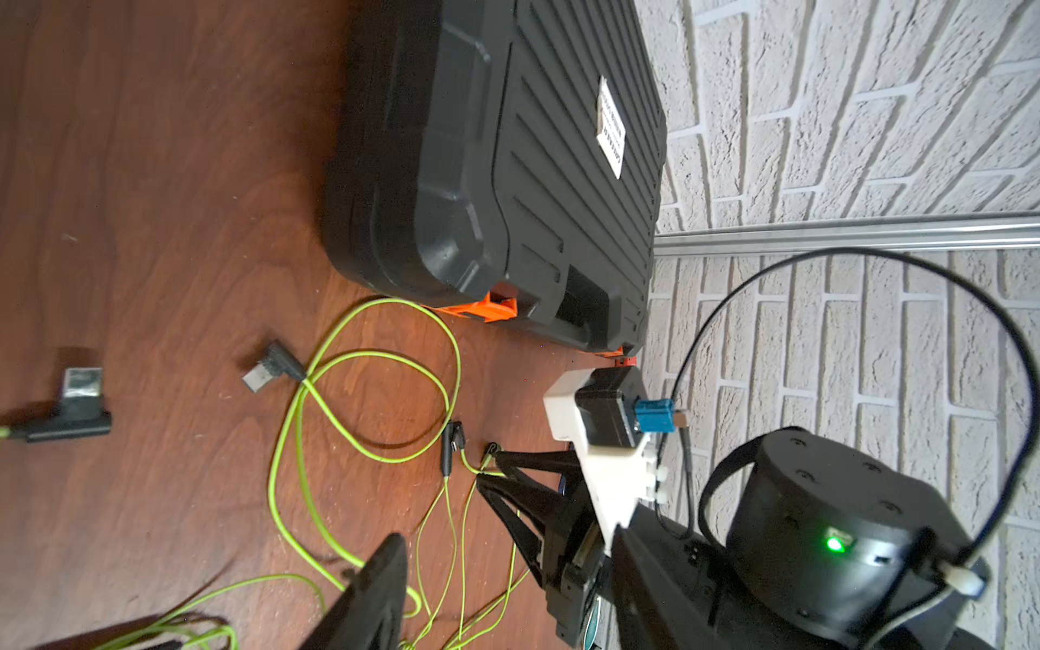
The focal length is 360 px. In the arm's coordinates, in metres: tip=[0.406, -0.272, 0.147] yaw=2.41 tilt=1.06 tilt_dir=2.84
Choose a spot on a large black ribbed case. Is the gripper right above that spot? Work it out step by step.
Large black ribbed case: at (507, 170)
Where the gripper would land: (268, 440)
Gap right in the image ≈ 0.071 m
Gap up in the image ≈ 0.115 m
Image right, in the arm's axes = (cos(yaw), sin(yaw)) = (cos(2.41), sin(2.41)) = (-0.744, 0.668)
Image up, in the arm's axes = (-sin(yaw), cos(yaw)) = (-0.668, -0.744)
Move = gap right * image right + gap up * image up = 0.071 * (-0.744, 0.668) + 0.115 * (-0.668, -0.744) = (-0.130, -0.038) m
Goal = tip + move = (0.406, -0.272) + (-0.130, -0.038) = (0.276, -0.310) m
Length of the move = sqrt((-0.130)^2 + (-0.038)^2) = 0.135 m
Lined up (within 0.02 m)? 0.135 >= 0.02, so no
